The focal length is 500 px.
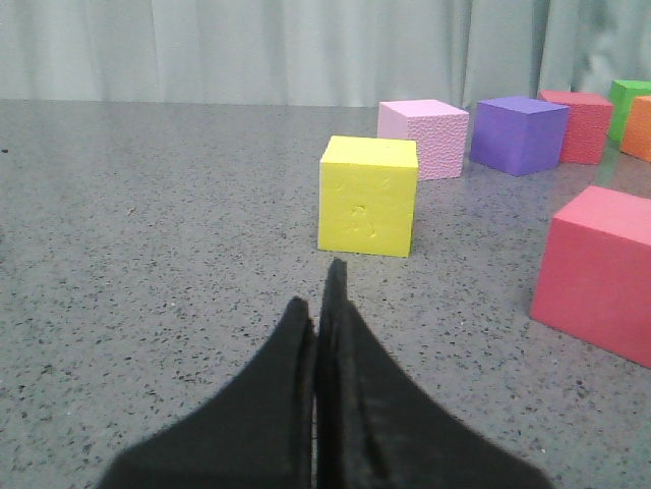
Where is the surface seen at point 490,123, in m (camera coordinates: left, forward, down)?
(-0.158, 0.481, -0.094)

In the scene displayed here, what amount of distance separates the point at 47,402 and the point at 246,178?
27.4 centimetres

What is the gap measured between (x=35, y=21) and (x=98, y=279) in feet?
1.877

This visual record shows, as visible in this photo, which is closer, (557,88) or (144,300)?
(144,300)

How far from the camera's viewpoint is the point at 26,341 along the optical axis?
240mm

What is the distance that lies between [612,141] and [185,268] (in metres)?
0.524

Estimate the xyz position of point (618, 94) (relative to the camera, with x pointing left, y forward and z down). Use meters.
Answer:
(-0.341, 0.586, -0.148)

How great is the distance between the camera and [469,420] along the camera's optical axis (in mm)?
201

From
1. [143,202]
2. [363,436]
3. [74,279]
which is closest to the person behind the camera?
[363,436]

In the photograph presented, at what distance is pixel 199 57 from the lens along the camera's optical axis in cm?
71.0

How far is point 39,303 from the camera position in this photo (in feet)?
0.884

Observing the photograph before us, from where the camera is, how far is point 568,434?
19.6 cm

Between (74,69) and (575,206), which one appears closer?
(575,206)

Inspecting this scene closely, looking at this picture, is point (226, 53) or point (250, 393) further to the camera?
point (226, 53)

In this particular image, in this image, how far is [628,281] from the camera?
0.739 feet

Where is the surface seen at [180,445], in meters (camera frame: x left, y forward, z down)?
(0.018, 0.061, 0.027)

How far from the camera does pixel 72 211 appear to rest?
0.377 meters

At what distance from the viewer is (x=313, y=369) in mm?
108

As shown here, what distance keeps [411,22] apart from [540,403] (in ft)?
1.977

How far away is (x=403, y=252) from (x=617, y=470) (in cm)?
16.7

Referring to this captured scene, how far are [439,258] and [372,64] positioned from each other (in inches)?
18.48

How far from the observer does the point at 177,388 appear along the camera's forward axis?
0.214 meters

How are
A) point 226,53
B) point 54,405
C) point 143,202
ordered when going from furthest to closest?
point 226,53 → point 143,202 → point 54,405
